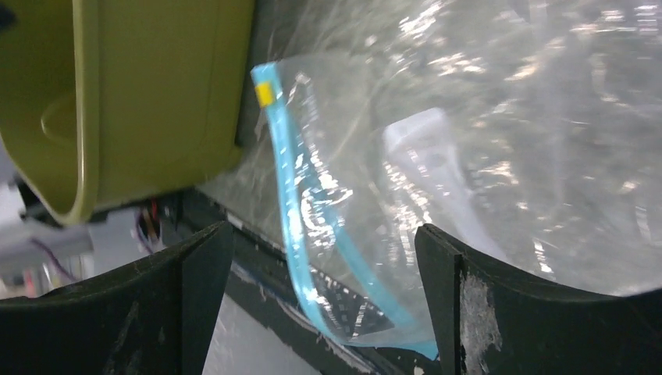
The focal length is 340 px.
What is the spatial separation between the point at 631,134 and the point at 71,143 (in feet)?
1.80

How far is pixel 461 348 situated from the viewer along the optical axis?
0.310 ft

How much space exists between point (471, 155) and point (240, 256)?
1.013ft

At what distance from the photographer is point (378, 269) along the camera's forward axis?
31.0 centimetres

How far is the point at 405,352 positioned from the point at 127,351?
0.918 feet

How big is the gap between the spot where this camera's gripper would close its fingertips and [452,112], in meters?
0.15

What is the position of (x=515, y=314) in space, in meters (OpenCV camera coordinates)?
(0.035, 0.025, 0.065)

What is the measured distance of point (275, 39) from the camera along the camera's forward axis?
0.34 m

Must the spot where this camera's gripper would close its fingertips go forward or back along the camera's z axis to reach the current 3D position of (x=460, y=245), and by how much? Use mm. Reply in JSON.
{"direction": "back", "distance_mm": 42}

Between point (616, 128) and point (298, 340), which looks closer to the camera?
point (616, 128)

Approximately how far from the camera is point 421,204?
27.4 cm

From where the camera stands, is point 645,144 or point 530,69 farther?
point 530,69

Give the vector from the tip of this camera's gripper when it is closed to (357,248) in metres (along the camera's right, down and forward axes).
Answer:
(0.025, 0.040, 0.170)

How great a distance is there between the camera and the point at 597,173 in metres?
0.20

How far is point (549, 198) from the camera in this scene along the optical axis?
219 mm

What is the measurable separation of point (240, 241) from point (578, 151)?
36.0 cm

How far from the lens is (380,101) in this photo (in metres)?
0.28

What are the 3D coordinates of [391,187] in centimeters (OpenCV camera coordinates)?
(4.6, 0.1, 28.8)

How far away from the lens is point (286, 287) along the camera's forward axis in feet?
1.26

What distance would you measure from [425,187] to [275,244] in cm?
19.6

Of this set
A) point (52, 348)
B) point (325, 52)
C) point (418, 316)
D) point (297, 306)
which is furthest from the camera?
point (297, 306)

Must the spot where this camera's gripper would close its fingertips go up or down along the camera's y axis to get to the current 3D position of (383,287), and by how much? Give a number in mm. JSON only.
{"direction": "down", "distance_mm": 73}

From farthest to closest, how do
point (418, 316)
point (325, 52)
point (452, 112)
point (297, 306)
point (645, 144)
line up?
point (297, 306)
point (325, 52)
point (418, 316)
point (452, 112)
point (645, 144)

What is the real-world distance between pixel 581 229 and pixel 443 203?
90 millimetres

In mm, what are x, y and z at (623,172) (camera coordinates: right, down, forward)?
(166, -8, 195)

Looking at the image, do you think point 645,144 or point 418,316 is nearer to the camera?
point 645,144

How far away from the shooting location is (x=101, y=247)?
717mm
